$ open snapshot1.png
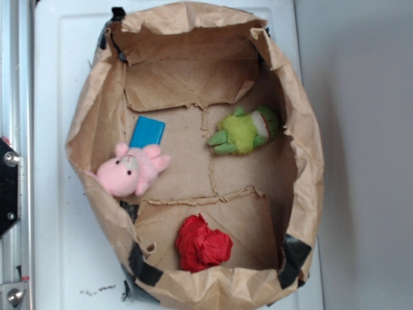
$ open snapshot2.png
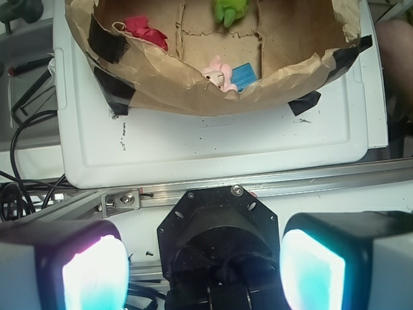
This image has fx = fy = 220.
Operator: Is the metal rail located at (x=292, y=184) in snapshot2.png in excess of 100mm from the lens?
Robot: yes
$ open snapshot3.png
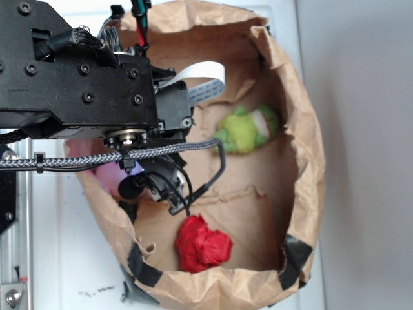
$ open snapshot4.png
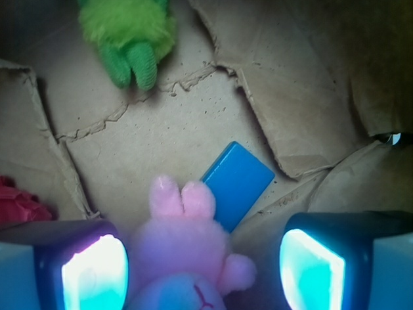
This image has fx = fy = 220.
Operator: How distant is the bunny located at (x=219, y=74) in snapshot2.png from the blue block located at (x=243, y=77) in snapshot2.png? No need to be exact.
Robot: About 33mm, straight-line.
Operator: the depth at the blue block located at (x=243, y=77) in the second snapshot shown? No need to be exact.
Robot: I'd estimate 277mm.
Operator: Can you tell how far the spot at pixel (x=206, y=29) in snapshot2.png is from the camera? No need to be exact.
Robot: Close to 286mm.
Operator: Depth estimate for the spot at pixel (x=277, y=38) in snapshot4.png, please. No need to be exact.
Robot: 128mm from the camera.
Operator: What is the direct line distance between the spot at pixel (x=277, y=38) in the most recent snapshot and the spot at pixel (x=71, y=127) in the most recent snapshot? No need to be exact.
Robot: My estimate is 132mm.
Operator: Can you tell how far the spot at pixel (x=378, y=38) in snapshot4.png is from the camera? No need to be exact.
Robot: Roughly 104mm from the viewpoint.
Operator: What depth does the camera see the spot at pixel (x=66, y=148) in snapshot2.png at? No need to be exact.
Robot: I'd estimate 263mm.
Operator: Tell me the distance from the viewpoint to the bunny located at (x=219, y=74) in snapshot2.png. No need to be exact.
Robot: It's about 269mm away.
